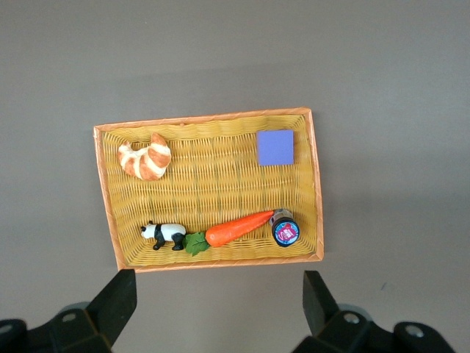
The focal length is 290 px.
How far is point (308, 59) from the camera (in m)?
0.549
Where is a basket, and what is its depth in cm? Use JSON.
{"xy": [214, 183], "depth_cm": 57.7}
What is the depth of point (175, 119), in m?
0.511
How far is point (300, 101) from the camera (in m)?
0.559
